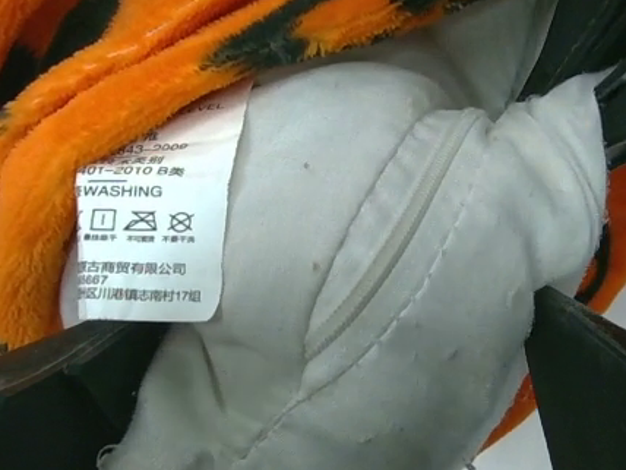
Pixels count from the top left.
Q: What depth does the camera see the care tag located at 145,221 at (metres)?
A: Approx. 0.121 m
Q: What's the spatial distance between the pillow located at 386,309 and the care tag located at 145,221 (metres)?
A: Approx. 0.052 m
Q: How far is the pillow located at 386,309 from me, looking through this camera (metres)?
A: Approx. 0.111 m
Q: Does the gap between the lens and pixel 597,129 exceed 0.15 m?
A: No
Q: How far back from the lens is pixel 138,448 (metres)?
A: Approx. 0.124 m
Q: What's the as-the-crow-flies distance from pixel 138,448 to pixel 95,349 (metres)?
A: Approx. 0.026 m
